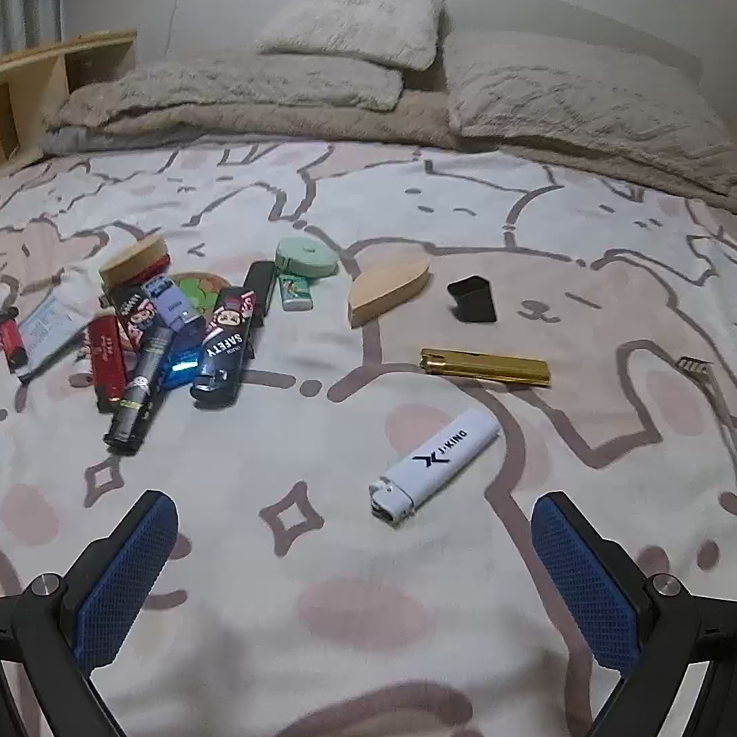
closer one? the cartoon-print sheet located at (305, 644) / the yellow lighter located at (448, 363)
The cartoon-print sheet.
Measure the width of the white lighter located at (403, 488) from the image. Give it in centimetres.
2.1 cm.
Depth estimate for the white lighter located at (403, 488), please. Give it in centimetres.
17.6 cm.
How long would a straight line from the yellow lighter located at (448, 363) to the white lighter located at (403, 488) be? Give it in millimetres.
91 mm.
